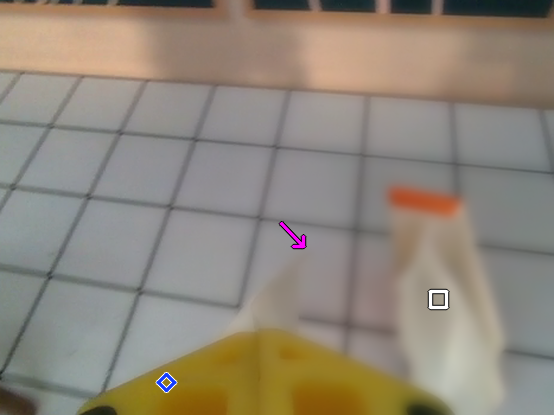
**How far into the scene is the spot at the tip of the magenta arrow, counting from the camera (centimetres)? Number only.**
47.3

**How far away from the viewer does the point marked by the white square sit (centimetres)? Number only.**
32.6

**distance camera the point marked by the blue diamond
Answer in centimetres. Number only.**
7.1

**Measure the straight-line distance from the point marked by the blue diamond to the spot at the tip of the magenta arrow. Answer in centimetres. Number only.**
40.5

